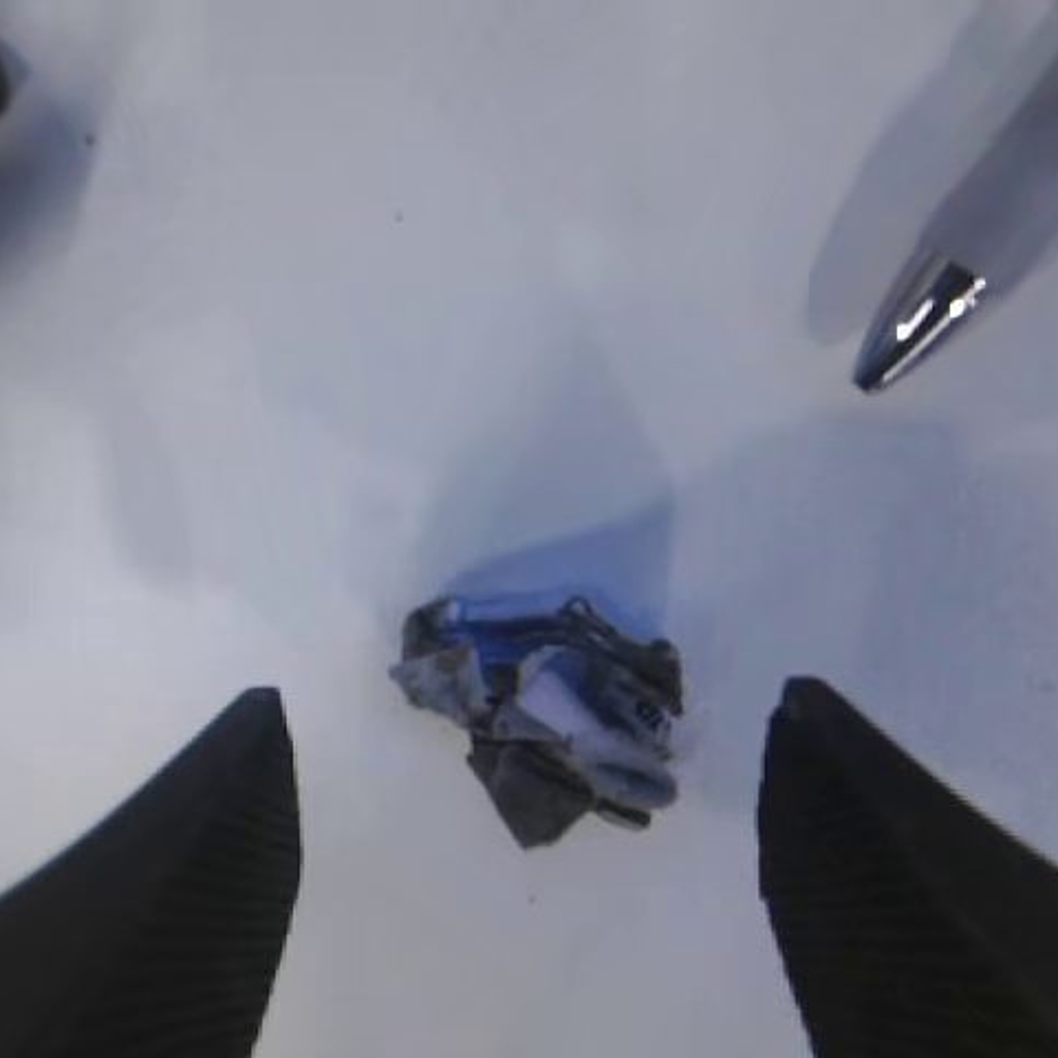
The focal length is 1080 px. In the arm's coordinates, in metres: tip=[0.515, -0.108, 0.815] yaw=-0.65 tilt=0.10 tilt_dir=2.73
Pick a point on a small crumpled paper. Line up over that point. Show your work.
Small crumpled paper: at (554, 715)
Going straight down, the gripper lands at: (521, 701)
Error right in the picture ≈ 0.004 m
Error up in the picture ≈ -0.001 m
Picture right, in the arm's axes = (cos(yaw), sin(yaw)) = (cos(-0.65), sin(-0.65)) = (0.796, -0.605)
Picture up, in the arm's axes = (-sin(yaw), cos(yaw)) = (0.605, 0.796)
Move = error right · picture right + error up · picture up = 0.004 · (0.796, -0.605) + (-0.001) · (0.605, 0.796) = (0.003, -0.003) m
Goal = tip + move = (0.515, -0.108) + (0.003, -0.003) = (0.518, -0.111) m
Length of the move = √(0.003² + (-0.003)²) = 0.004 m
Already lined up (within 0.02 m)? 0.004 < 0.02, so yes
